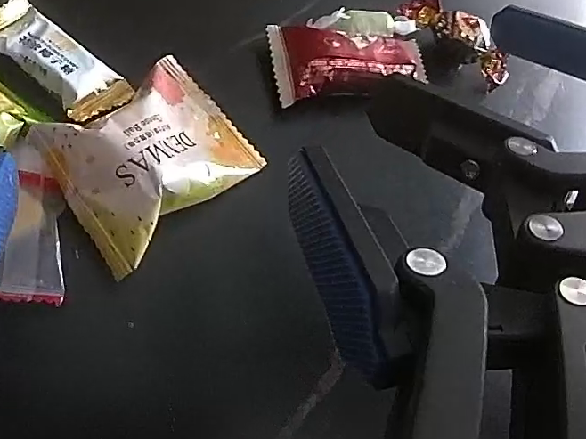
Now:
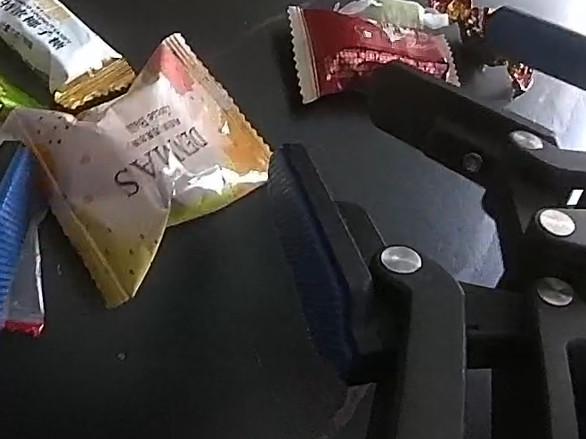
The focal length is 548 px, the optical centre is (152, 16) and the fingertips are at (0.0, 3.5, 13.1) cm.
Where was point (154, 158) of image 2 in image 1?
[147, 155]
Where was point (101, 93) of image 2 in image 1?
[106, 108]
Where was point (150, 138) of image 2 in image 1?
[143, 139]
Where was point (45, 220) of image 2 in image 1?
[64, 212]
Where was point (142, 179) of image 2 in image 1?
[138, 172]
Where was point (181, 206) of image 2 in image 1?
[171, 193]
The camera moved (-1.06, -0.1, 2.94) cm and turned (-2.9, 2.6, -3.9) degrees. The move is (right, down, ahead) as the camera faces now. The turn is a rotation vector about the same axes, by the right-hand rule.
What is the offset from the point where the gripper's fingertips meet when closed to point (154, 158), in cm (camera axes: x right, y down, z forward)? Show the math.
In image 1: (147, 155)
Lens distortion: small
Corrected for the turn = (147, 155) rotated by (2.9, -2.6, 3.9) degrees = (114, 125)
Shift in x = 114 - 154 = -40 px
Pixels from centre = 114 - 152 = -38 px
Depth = (focal length × move right - pixels from centre × move ahead) / shift = (548 × (-1.06) - (-38) × 2.94) / (-40) = (-580.88 - (-111.72)) / (-40) = -469.16 / (-40) = 11.7 cm
Right of the camera = (x - centre x) × depth / focal length = (154 - 152) × 11.7 / 548 = 0.0 cm
Down from the camera = (y - centre y) × depth / focal length = (158 - 16) × 11.7 / 548 = 3.0 cm
Offset = (right, down, depth) - fingertips = (0.0, 3.0, 11.7) - (0.0, 3.5, 13.1) = (0.0, -0.5, -1.4) cm
Between the fingers? yes
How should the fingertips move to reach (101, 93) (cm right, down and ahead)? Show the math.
In image 1: (106, 108)
Lens distortion: small
Corrected for the turn = (106, 108) rotated by (2.9, -2.6, 3.9) degrees = (76, 76)
Shift in x = 76 - 101 = -25 px
Pixels from centre = 76 - 152 = -76 px
Depth = (focal length × move right - pixels from centre × move ahead) / shift = (548 × (-1.06) - (-76) × 2.94) / (-25) = (-580.88 - (-223.44)) / (-25) = -357.44 / (-25) = 14.3 cm
Right of the camera = (x - centre x) × depth / focal length = (101 - 152) × 14.3 / 548 = -1.3 cm
Down from the camera = (y - centre y) × depth / focal length = (93 - 16) × 14.3 / 548 = 2.0 cm
Offset = (right, down, depth) - fingertips = (-1.3, 2.0, 14.3) - (0.0, 3.5, 13.1) = (-1.3, -1.5, 1.2) cm
Between the fingers? no
